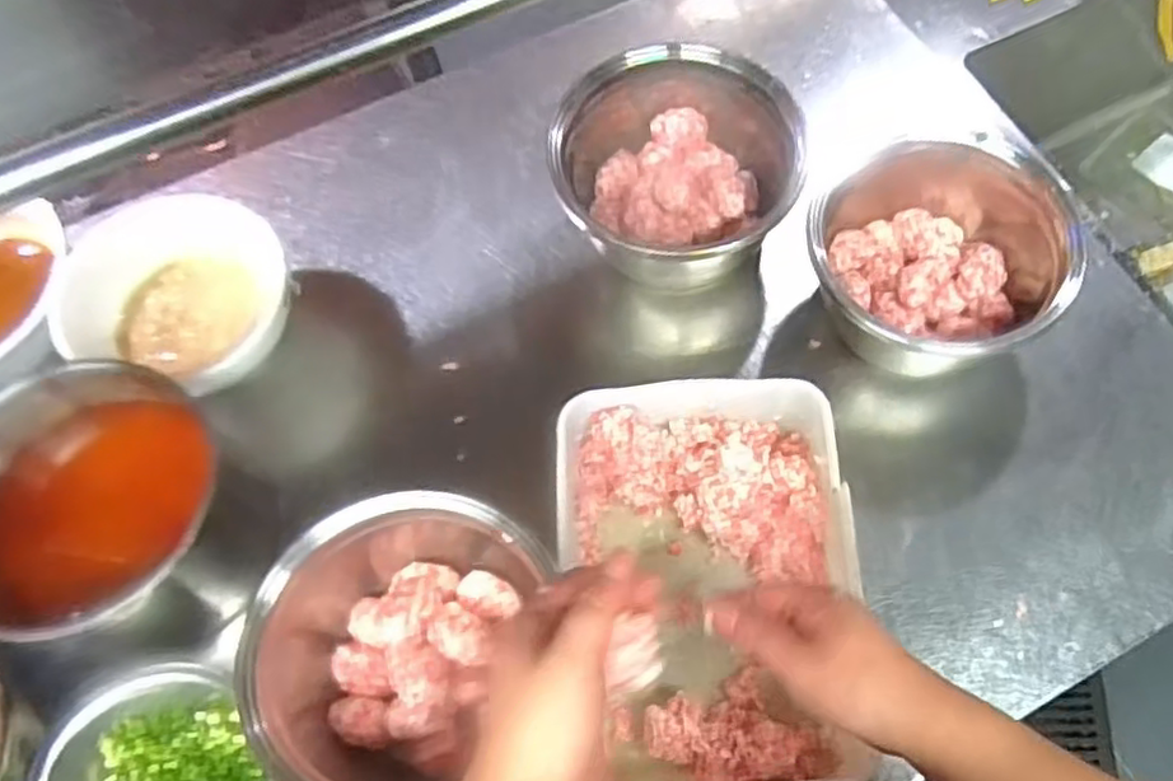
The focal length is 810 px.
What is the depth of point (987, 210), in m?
0.636
